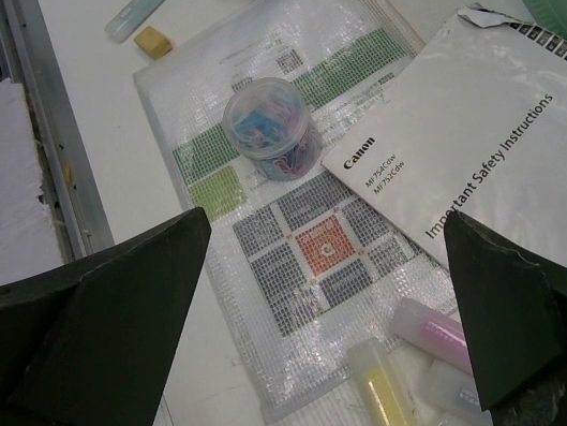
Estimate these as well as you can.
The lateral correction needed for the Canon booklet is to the right.
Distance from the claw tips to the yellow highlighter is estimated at 0.152 m.
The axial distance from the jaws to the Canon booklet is 0.109 m.
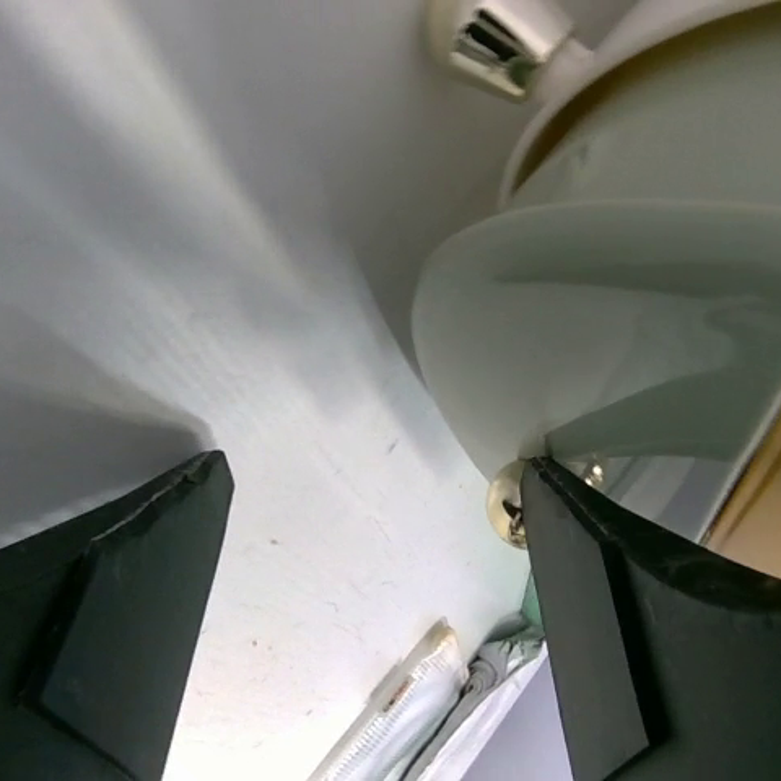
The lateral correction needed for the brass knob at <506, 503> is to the right.
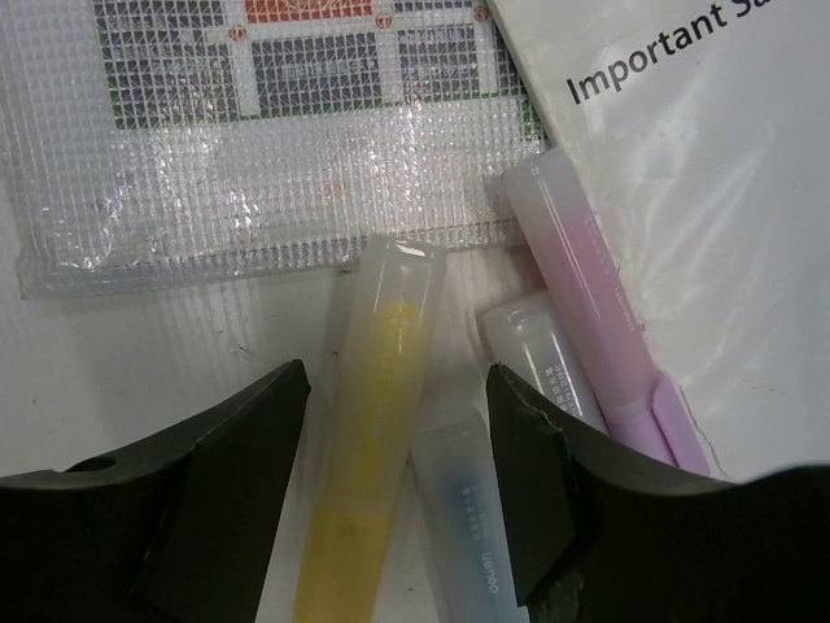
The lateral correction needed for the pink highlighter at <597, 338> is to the right.
